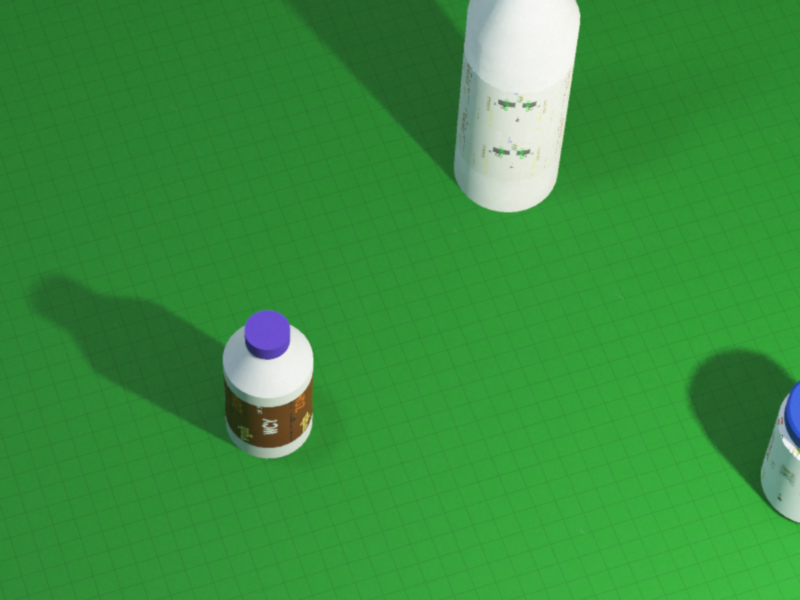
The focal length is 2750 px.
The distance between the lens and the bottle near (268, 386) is 1.81 m.
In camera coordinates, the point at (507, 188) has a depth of 1.97 m.
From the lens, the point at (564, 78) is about 1.88 m away.
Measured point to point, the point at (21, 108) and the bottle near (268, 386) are 0.35 m apart.
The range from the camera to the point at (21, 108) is 2.03 m.
